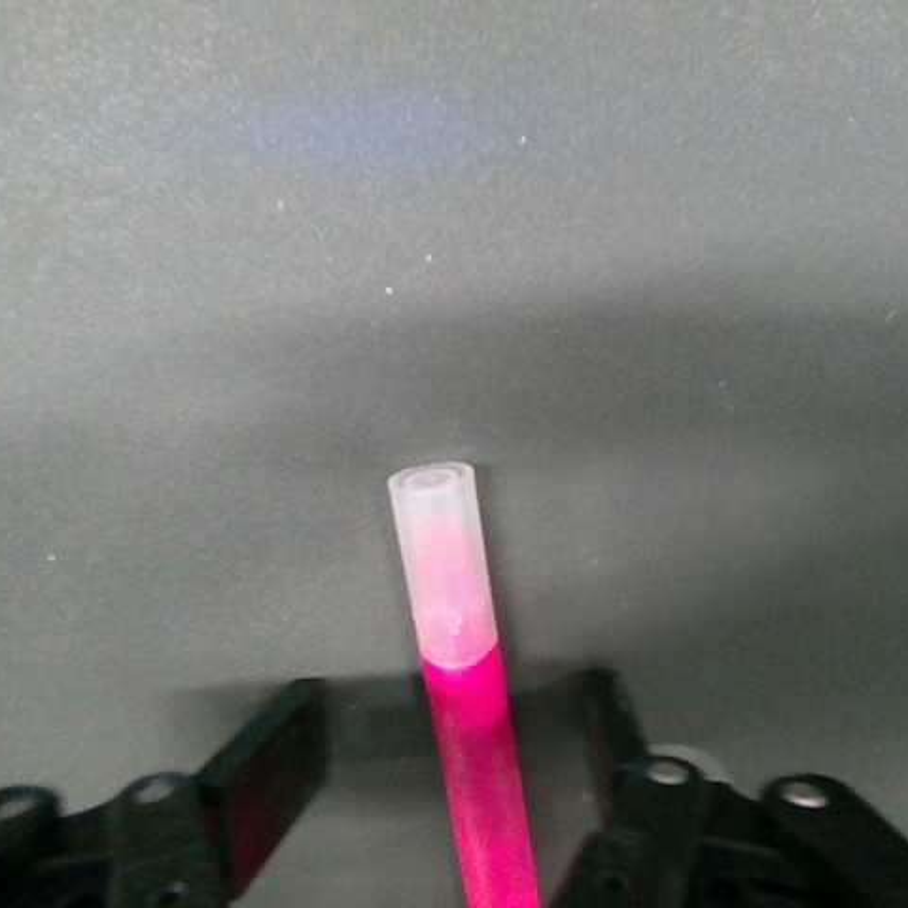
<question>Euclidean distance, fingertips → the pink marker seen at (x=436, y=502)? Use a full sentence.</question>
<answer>The gap between the jaw tips and the pink marker seen at (x=436, y=502) is about 0.065 meters.</answer>
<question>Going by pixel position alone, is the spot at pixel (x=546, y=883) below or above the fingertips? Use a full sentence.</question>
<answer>The spot at pixel (x=546, y=883) appears below the fingertips in the camera image.</answer>
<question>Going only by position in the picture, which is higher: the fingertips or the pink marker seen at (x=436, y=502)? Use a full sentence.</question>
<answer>The pink marker seen at (x=436, y=502) is higher in the picture.</answer>
